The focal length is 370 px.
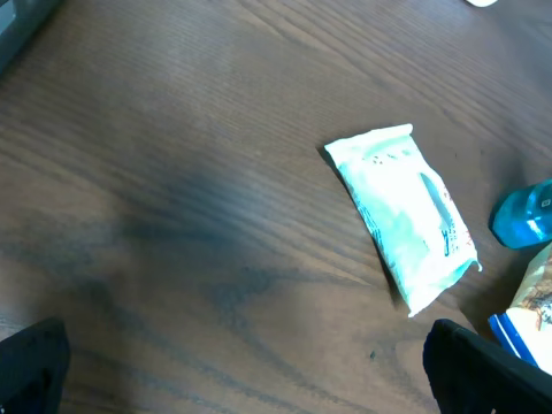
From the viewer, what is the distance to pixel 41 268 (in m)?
0.166

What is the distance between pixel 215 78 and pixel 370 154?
11.7 centimetres

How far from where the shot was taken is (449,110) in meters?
0.359

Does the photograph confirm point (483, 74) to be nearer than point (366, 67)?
No

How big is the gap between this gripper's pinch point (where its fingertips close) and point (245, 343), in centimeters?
11.4

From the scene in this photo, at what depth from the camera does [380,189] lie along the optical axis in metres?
0.252

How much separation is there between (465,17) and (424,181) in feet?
0.945

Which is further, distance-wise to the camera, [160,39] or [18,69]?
[160,39]

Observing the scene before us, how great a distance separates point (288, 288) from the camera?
22.3cm

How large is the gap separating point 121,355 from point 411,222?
182mm

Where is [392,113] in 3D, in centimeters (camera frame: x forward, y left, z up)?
(32.1, -9.7, 7.8)

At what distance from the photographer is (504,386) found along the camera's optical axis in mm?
73

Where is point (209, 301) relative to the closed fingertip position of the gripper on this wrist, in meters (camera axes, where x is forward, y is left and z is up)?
(0.104, 0.027, -0.017)

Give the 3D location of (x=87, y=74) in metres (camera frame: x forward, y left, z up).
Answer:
(0.208, 0.110, 0.077)

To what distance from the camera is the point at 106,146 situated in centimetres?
19.9

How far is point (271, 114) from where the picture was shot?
0.860 ft

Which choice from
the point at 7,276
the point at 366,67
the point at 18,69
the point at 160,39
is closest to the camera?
the point at 7,276

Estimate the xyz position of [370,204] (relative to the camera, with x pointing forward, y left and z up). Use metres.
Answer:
(0.254, -0.062, 0.002)

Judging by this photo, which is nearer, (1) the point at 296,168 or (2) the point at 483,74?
(1) the point at 296,168

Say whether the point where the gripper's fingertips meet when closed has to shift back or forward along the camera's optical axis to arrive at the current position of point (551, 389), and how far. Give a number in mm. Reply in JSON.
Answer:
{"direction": "back", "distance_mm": 29}

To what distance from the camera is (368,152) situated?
0.260m

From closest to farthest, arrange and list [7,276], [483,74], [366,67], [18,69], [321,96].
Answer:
[7,276], [18,69], [321,96], [366,67], [483,74]

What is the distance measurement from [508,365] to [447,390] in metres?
0.022

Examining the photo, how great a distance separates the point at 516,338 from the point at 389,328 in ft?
0.248

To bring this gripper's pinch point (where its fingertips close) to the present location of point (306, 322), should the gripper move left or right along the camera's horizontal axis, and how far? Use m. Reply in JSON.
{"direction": "right", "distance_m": 0.027}

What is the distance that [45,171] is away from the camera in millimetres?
180
